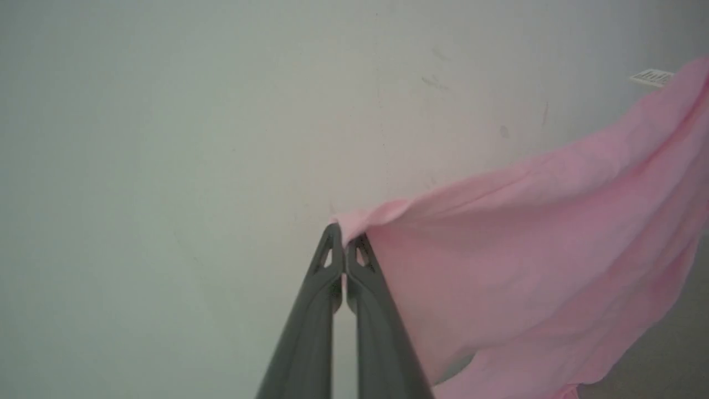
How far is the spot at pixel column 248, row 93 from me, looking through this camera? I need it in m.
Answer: 0.189
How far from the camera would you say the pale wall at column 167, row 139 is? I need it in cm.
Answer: 18.3
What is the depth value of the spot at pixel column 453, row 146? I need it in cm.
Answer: 25.4
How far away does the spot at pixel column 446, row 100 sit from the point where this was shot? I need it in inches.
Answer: 9.3
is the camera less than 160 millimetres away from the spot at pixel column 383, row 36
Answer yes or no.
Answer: no
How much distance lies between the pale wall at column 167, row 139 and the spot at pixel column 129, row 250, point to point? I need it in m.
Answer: 0.092
